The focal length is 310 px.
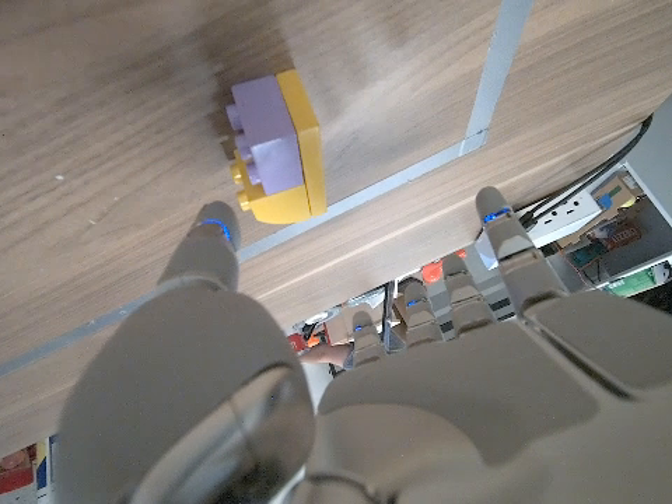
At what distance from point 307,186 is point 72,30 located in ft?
0.303

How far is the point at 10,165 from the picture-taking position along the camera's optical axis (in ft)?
0.424

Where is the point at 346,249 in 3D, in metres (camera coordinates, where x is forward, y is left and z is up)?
(0.321, -0.011, 0.001)

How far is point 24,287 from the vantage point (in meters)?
0.192

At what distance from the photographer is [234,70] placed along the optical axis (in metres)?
0.130

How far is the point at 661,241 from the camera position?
1529 mm

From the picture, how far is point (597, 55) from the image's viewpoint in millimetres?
204

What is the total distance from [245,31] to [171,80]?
0.033 meters

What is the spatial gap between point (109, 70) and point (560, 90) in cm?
26.6

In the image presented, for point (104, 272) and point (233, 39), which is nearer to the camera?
point (233, 39)

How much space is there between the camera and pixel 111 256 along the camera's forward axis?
0.647 feet

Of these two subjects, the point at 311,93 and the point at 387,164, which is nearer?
the point at 311,93

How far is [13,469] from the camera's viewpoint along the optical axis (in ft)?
2.673

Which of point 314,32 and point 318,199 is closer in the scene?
point 314,32

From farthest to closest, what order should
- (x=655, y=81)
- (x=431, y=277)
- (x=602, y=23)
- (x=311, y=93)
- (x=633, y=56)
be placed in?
(x=431, y=277), (x=655, y=81), (x=633, y=56), (x=602, y=23), (x=311, y=93)

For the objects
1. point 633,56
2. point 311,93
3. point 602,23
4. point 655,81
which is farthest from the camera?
point 655,81

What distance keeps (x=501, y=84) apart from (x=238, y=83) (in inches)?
6.21

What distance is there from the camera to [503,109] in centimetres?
21.7

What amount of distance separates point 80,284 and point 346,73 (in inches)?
8.25

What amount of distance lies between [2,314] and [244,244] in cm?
15.7

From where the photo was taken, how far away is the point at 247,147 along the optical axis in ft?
0.420

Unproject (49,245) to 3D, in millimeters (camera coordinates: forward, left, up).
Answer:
(171, 154, 3)

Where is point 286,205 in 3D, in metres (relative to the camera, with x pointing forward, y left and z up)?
(0.161, 0.025, 0.022)
